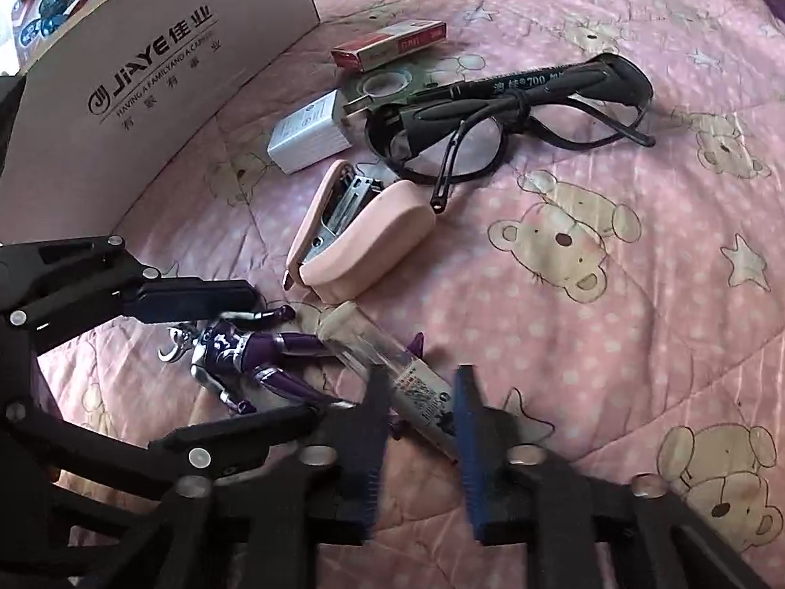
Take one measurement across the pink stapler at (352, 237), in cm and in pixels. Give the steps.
Real span ≈ 4.3 cm
Edges: (305, 215), (400, 260)
Span in pixels = √((400 − 305)² + (260 − 215)²) = 105 px
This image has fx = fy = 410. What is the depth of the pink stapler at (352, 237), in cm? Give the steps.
Distance from the camera = focal length × real span ÷ span in pixels = 410 × 4.3 ÷ 105 = 16.8 cm
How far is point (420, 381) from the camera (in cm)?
12.7
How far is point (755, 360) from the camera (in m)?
0.119
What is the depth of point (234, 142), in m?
0.234
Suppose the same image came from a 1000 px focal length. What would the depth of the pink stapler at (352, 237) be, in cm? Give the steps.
Distance from the camera = focal length × real span ÷ span in pixels = 1000 × 4.3 ÷ 105 = 41.0 cm
